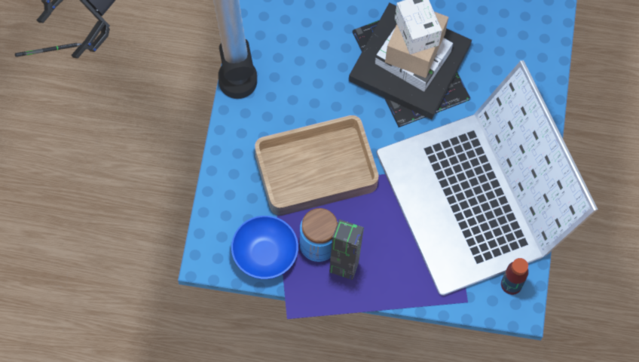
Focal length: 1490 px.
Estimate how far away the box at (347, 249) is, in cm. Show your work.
Actual size ≈ 5.5 cm
Endpoints: (331, 247), (359, 251)
Apparent size = √((359 − 331)² + (251 − 247)²) = 28 px
Depth = focal length × actual size ÷ apparent size = 1490 × 5.5 ÷ 28 = 292.7 cm
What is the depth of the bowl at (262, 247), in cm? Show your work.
Actual size ≈ 12.9 cm
Endpoints: (231, 247), (298, 247)
Apparent size = 298 − 231 = 67 px
Depth = focal length × actual size ÷ apparent size = 1490 × 12.9 ÷ 67 = 286.9 cm
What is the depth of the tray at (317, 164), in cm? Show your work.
Actual size ≈ 22.2 cm
Endpoints: (262, 178), (370, 151)
Apparent size = √((370 − 262)² + (178 − 151)²) = 111 px
Depth = focal length × actual size ÷ apparent size = 1490 × 22.2 ÷ 111 = 298.0 cm
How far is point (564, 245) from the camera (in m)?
3.905
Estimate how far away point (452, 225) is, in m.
2.940
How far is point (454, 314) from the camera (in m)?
2.886
